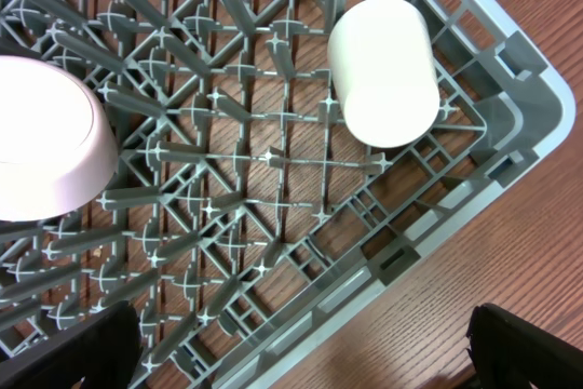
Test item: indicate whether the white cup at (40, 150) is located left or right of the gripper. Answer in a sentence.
The side of the gripper that the white cup at (40, 150) is on is the left.
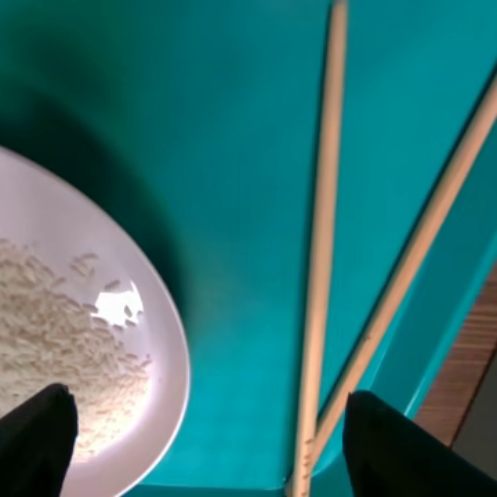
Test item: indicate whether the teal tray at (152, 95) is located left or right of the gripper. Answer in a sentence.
The side of the gripper that the teal tray at (152, 95) is on is the left.
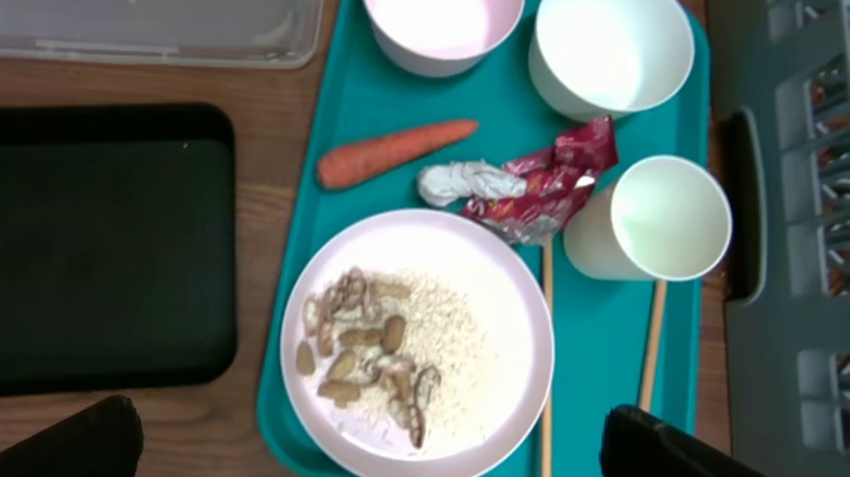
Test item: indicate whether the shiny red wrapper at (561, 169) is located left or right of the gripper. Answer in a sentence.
The side of the gripper that the shiny red wrapper at (561, 169) is on is the right.
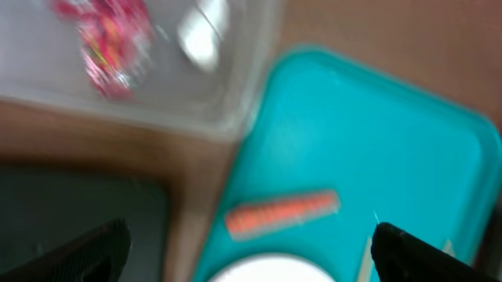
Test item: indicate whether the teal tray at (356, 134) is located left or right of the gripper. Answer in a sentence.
The side of the gripper that the teal tray at (356, 134) is on is the right.
